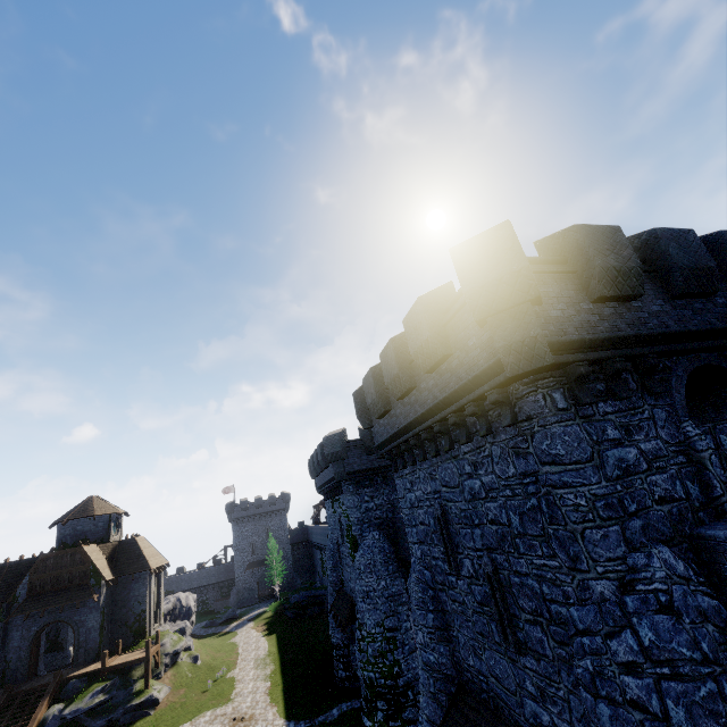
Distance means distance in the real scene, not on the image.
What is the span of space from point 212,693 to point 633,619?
3664 cm

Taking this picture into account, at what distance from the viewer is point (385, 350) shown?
12602 mm

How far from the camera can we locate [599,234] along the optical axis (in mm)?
8281

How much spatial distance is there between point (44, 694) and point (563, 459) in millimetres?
39112

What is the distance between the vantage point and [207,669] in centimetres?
3409

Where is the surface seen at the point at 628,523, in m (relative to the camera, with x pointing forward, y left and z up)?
(6.67, -4.87, -2.93)

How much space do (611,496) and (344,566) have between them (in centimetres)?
2472

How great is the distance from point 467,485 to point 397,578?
16433mm

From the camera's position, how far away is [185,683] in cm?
3128

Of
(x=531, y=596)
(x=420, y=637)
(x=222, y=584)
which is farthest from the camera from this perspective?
(x=222, y=584)

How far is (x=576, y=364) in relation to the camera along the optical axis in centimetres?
740

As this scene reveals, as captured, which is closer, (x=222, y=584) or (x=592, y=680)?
(x=592, y=680)

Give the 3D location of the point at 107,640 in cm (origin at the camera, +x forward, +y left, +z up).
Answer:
(3247, 2288, -2471)

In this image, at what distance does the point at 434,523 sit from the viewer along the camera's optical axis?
1236cm

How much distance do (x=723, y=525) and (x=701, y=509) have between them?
0.48 metres

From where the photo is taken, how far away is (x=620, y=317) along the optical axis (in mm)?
8125

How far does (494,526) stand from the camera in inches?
360

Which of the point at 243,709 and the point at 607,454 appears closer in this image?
the point at 607,454

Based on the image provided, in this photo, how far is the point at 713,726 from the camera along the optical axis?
5047mm

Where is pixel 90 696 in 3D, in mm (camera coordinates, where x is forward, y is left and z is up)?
(25812, 19400, -23675)

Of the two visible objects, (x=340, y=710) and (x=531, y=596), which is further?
(x=340, y=710)

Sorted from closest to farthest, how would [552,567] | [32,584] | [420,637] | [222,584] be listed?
[552,567], [420,637], [32,584], [222,584]

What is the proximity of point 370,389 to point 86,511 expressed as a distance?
1513 inches
